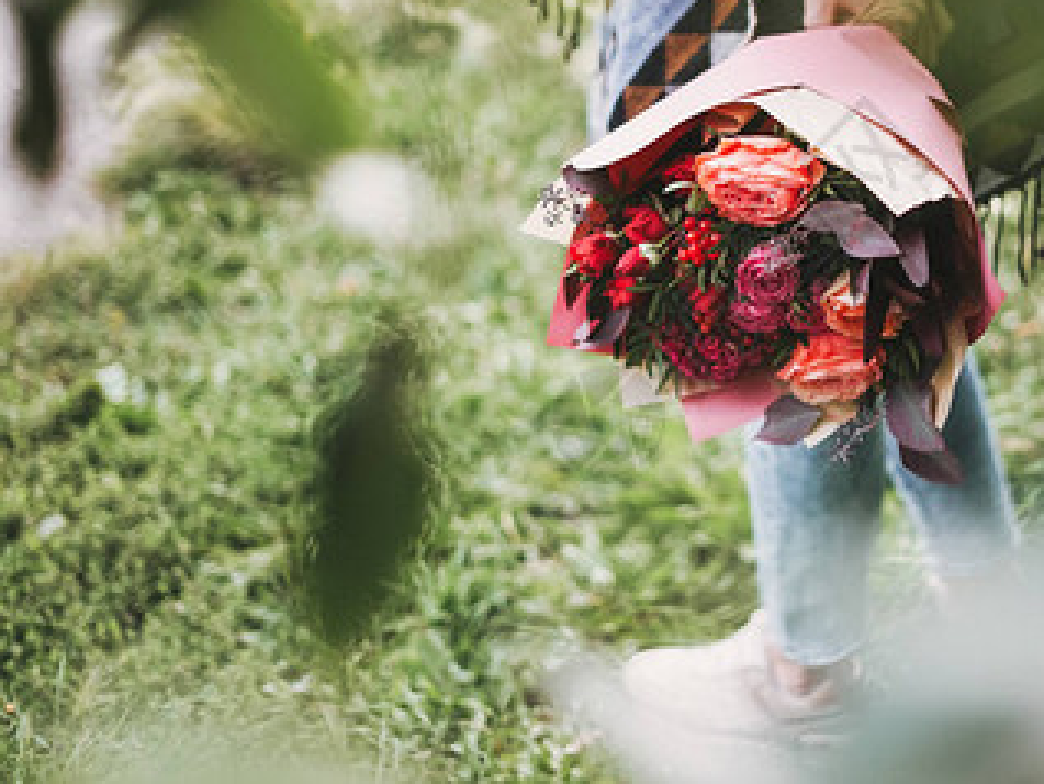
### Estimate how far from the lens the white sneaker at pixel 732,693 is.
about 6.7 ft

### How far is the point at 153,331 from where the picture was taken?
about 8.9 ft

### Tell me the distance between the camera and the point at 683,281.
about 3.7 ft

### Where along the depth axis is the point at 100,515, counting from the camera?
about 7.7 ft

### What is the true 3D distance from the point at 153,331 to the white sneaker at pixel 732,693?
about 3.4 ft

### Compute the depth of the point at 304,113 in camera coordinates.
about 2.7 ft

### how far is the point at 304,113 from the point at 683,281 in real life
about 1.1 ft

